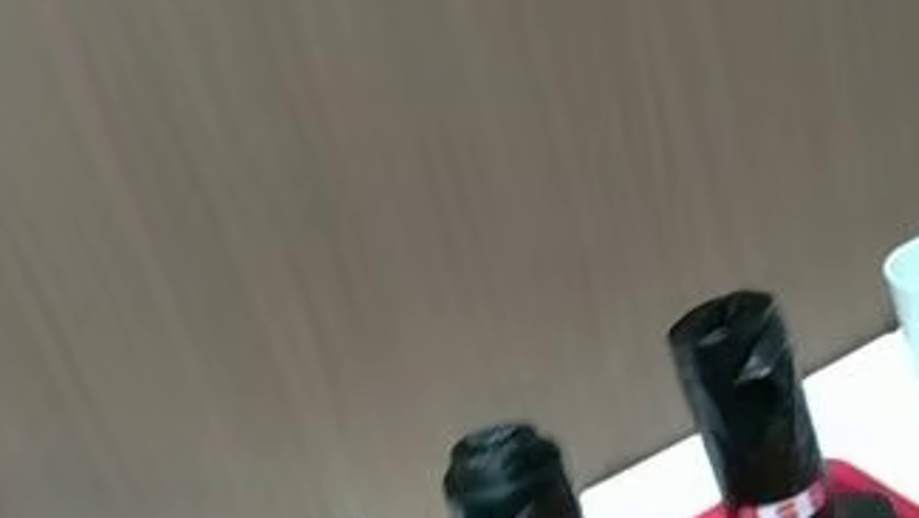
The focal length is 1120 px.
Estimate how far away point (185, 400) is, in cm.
50.9
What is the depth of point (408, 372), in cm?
55.6
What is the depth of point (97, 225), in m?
0.478
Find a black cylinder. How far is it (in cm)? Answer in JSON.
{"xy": [730, 346], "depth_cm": 39.5}
